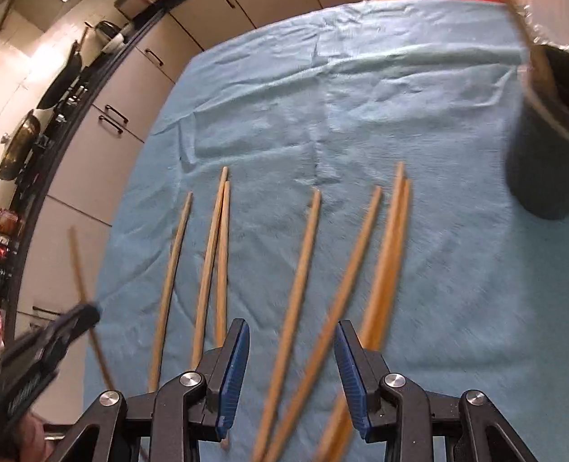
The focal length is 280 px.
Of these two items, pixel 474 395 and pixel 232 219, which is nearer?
pixel 474 395

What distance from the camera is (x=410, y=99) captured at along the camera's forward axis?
0.219 meters

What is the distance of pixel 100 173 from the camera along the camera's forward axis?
0.862m

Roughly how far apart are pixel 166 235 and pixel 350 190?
7.81 inches

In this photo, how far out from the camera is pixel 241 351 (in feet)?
0.320

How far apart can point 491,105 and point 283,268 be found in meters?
0.241

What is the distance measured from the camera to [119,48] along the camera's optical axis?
99.0cm

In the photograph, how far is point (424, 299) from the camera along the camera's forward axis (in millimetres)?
158

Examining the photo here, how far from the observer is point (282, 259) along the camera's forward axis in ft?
0.701

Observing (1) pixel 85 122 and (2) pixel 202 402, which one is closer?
(2) pixel 202 402

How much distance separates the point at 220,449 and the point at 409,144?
29.3 centimetres

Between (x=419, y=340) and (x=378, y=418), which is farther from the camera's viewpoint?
(x=419, y=340)

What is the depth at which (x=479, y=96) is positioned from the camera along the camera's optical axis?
18.9cm

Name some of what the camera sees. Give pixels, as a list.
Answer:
- holder (561, 142)

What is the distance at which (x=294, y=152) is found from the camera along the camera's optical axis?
0.249 metres

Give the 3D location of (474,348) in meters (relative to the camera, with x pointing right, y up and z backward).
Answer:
(0.119, -0.070, -0.131)

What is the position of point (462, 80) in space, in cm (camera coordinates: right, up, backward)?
(17.2, 15.4, -20.2)

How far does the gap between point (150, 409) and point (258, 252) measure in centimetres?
16.7
